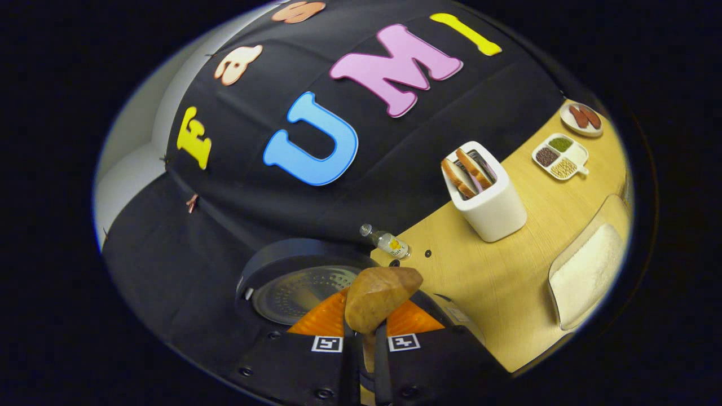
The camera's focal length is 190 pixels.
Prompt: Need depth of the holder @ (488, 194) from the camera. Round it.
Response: 26cm

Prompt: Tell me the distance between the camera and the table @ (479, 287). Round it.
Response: 30cm

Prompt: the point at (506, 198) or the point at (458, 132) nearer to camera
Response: the point at (506, 198)

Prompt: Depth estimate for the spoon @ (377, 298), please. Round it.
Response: 7cm

